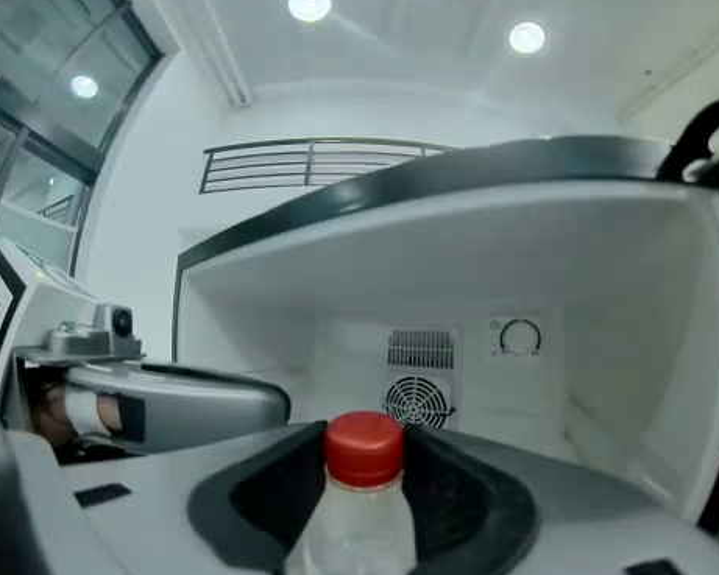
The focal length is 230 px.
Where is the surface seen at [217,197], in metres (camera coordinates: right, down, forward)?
(-1.842, -1.202, 2.747)

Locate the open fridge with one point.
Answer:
[616, 281]

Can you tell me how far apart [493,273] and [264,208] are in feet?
9.871

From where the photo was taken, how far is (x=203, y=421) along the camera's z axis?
3.49 inches

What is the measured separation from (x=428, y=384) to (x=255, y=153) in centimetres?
380.1

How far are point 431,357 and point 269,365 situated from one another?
0.217m

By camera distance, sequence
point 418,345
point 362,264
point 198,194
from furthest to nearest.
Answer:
point 198,194
point 418,345
point 362,264

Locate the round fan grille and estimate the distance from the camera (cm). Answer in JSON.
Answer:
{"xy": [417, 401], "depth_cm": 27.2}

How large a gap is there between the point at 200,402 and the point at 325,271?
0.119 m

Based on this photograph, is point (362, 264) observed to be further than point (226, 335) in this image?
No

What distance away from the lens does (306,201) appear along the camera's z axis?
5.05 inches

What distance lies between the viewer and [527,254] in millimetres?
113

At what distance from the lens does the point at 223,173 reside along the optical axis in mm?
2979

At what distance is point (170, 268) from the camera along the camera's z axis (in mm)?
2579

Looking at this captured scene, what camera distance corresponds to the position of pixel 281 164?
300.3cm

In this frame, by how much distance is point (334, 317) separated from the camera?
0.367 m

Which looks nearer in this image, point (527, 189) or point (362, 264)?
point (527, 189)

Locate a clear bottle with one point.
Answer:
[359, 555]

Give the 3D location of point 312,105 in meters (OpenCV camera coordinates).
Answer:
(-0.755, -2.927, 3.270)

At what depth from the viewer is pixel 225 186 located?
2939 millimetres
